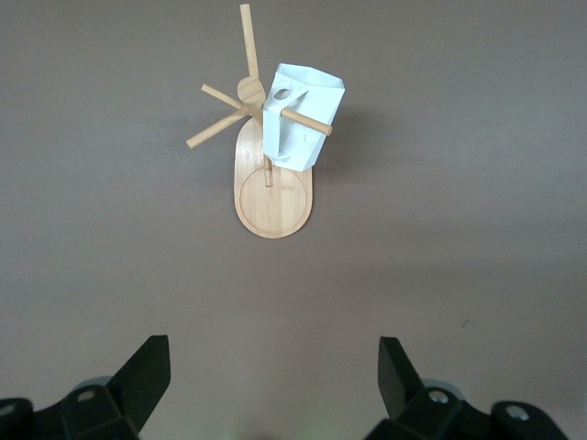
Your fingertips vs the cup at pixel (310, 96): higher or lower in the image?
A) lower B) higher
A

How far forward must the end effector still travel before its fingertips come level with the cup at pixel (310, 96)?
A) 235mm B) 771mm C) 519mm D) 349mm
A

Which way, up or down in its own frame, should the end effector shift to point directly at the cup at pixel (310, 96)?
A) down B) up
B

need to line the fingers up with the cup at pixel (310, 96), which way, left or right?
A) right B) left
A

